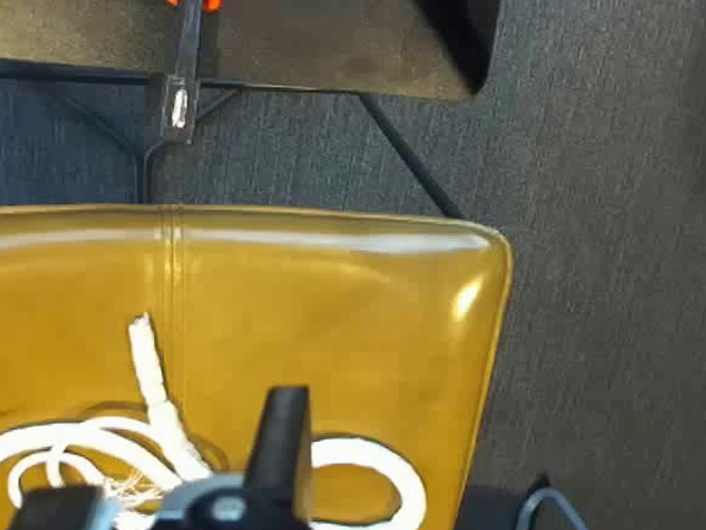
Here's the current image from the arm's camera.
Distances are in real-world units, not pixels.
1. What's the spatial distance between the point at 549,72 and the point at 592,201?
Roughly 23 cm
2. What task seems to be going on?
Handling a white rope or cord
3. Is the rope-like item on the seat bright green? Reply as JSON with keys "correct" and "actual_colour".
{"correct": false, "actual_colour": "white"}
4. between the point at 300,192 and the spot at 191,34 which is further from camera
The point at 300,192
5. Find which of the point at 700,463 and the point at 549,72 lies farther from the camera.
The point at 700,463
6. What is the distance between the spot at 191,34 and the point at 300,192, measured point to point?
Roughly 86 cm
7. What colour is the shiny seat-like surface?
Mustard yellow
